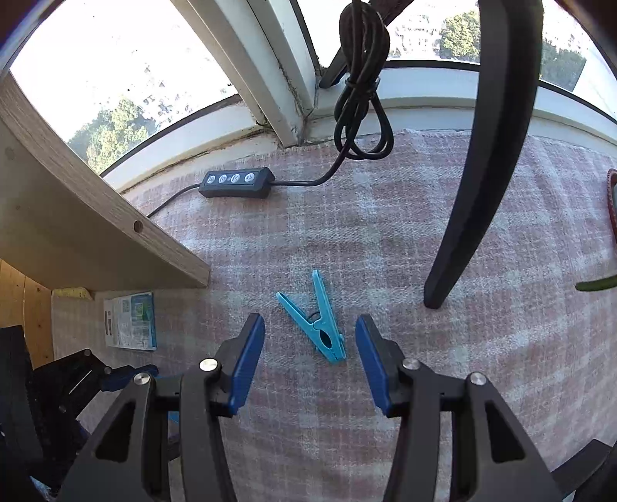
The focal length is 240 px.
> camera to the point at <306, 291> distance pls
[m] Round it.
about 0.16 m
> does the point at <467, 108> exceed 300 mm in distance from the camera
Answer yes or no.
no
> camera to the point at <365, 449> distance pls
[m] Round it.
about 0.12 m
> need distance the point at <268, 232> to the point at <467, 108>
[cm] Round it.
about 20 cm
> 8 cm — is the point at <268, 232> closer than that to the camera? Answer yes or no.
no
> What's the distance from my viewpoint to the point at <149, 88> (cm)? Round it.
about 15 cm
